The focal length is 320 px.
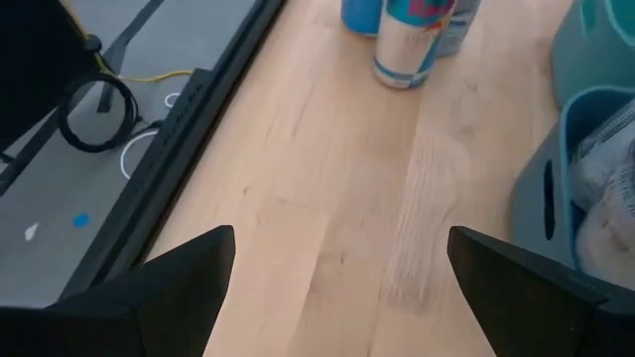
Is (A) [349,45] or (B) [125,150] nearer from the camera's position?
(A) [349,45]

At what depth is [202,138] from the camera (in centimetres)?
25.7

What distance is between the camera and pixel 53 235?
109.8 centimetres

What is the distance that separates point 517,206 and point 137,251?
257 millimetres

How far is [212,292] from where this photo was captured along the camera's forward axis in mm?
88

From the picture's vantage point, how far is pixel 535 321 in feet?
0.245

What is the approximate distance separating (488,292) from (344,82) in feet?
0.767

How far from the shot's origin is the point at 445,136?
0.866 feet

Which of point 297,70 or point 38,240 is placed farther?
point 38,240

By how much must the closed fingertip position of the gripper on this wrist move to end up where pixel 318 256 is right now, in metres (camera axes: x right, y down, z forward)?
(-0.011, 0.032, 0.110)

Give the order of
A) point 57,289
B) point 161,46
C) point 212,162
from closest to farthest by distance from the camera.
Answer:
point 212,162, point 57,289, point 161,46

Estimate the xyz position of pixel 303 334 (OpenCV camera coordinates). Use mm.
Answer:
(-11, 94, 197)

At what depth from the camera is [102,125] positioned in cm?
130.2

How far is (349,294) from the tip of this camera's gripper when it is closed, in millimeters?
113

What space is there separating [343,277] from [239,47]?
22.0 centimetres

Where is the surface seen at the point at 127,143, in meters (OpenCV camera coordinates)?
(-0.763, -0.152, 1.263)

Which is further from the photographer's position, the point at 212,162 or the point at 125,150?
the point at 125,150

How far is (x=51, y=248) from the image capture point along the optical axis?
1.078m

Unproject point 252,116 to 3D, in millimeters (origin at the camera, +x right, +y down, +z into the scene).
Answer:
(-58, -55, 273)

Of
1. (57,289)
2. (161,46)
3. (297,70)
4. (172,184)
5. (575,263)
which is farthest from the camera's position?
(161,46)

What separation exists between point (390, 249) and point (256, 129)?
143 millimetres

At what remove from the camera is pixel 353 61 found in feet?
0.992

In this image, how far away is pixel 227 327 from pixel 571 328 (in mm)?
184

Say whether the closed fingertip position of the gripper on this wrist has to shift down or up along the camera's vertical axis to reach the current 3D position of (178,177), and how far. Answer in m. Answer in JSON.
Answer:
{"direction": "up", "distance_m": 0.023}

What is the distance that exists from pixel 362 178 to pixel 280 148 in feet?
0.231

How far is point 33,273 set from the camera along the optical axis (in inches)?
41.00

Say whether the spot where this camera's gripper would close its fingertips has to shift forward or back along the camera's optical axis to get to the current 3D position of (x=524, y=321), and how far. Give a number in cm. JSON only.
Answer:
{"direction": "back", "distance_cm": 3.2}
